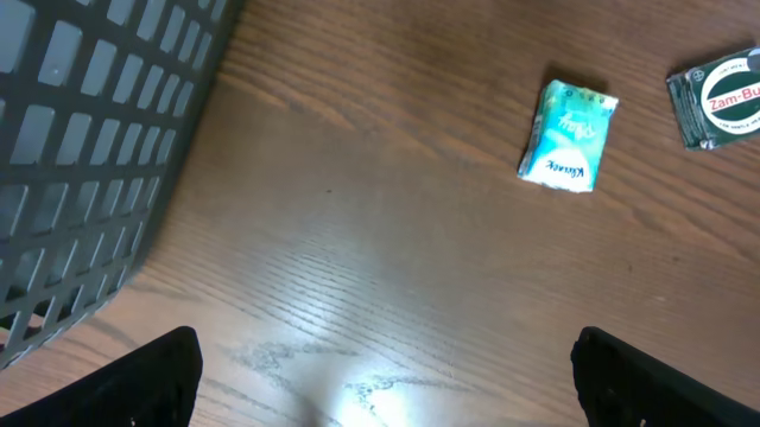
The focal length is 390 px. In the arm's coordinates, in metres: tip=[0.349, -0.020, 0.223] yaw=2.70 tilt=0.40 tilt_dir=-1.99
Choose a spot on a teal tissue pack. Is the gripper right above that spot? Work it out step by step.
Teal tissue pack: pixel (574, 114)
Going straight down, the gripper lands at: (384, 238)
Gap right in the picture ≈ 0.138 m
Gap up in the picture ≈ 0.097 m
Picture right, in the arm's axes = (cos(yaw), sin(yaw)) = (cos(2.70), sin(2.70)) = (-0.904, 0.427)
Picture up, in the arm's axes = (-sin(yaw), cos(yaw)) = (-0.427, -0.904)
Move = gap right × picture right + gap up × picture up = 0.138 × (-0.904, 0.427) + 0.097 × (-0.427, -0.904) = (-0.166, -0.029) m
New position = tip + move = (0.349, -0.020) + (-0.166, -0.029) = (0.183, -0.049) m
Distance to move = √((-0.166)² + (-0.029)²) = 0.169 m
Lined up (within 0.02 m)? 0.169 ≥ 0.02, so no
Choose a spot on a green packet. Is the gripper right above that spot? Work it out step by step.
Green packet: pixel (714, 89)
Going straight down, the gripper lands at: (384, 238)
Gap right in the picture ≈ 0.245 m
Gap up in the picture ≈ 0.118 m
Picture right, in the arm's axes = (cos(yaw), sin(yaw)) = (cos(2.70), sin(2.70)) = (-0.904, 0.427)
Picture up, in the arm's axes = (-sin(yaw), cos(yaw)) = (-0.427, -0.904)
Move = gap right × picture right + gap up × picture up = 0.245 × (-0.904, 0.427) + 0.118 × (-0.427, -0.904) = (-0.272, -0.002) m
New position = tip + move = (0.349, -0.020) + (-0.272, -0.002) = (0.077, -0.022) m
Distance to move = √((-0.272)² + (-0.002)²) = 0.272 m
Lined up (within 0.02 m)? 0.272 ≥ 0.02, so no
